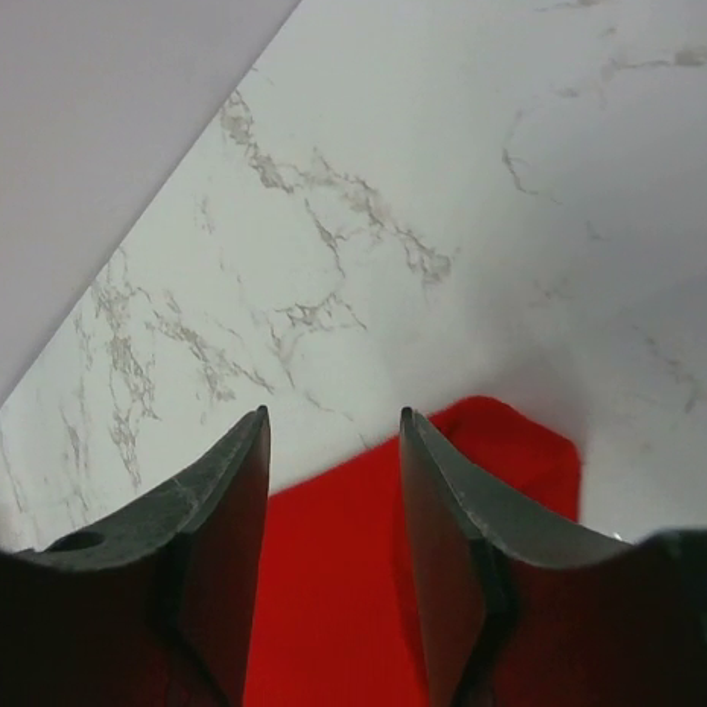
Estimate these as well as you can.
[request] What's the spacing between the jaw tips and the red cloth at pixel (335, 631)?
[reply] 0.11m
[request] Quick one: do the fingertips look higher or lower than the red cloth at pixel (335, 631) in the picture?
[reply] higher
